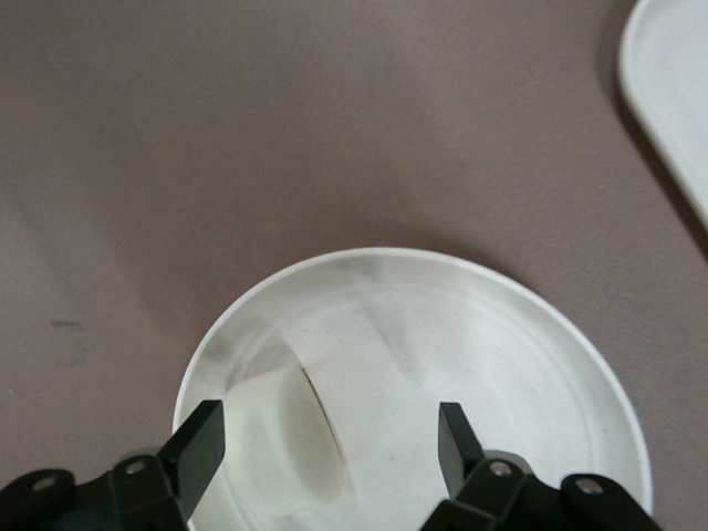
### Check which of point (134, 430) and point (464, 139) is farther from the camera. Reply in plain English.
In this photo, of point (134, 430) and point (464, 139), the more distant one is point (134, 430).

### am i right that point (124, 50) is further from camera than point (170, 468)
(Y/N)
Y.

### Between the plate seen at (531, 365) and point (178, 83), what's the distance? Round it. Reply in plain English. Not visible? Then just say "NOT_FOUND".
As the crow flies, the plate seen at (531, 365) to point (178, 83) is 8 inches.

